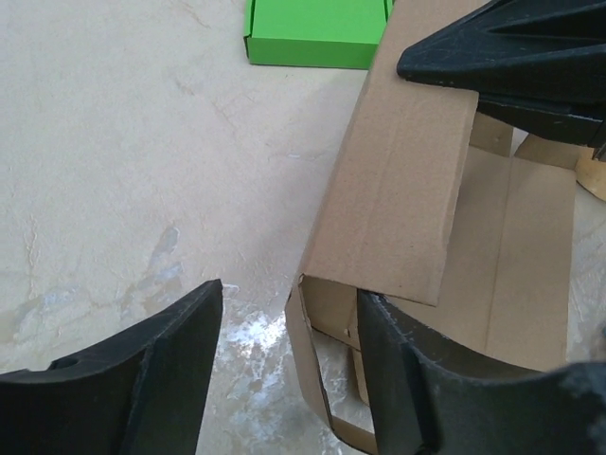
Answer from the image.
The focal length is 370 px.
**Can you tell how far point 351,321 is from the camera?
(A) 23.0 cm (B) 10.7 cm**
(A)

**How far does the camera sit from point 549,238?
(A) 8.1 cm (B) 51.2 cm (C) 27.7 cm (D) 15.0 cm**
(C)

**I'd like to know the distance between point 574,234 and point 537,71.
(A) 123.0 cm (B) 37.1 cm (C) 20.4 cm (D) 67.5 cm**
(C)

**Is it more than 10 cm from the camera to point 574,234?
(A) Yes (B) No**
(A)

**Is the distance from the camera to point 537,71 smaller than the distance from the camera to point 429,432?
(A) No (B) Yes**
(A)

